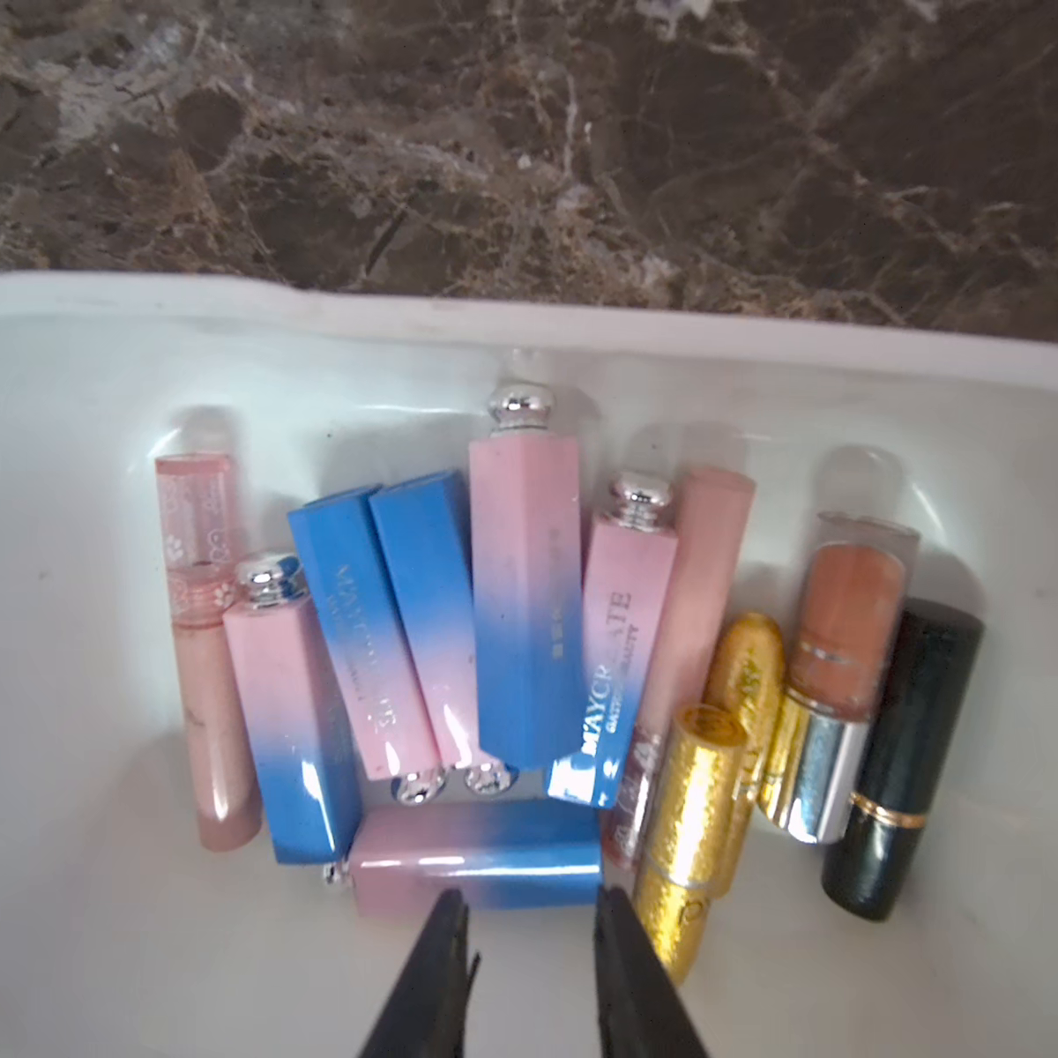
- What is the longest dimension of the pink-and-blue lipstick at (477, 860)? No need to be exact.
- Approximately 3 inches.
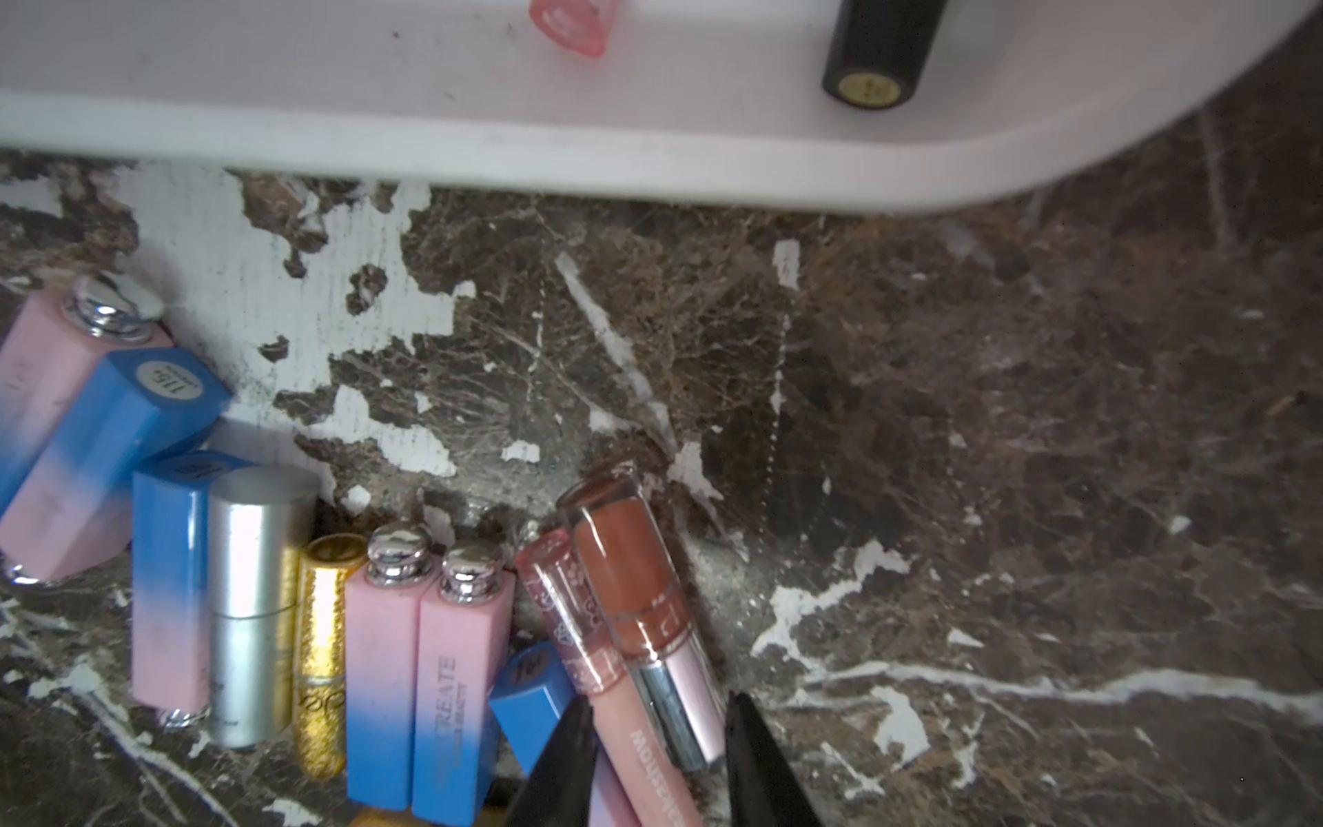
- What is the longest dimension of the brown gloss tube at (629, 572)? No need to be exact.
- Approximately 3 inches.
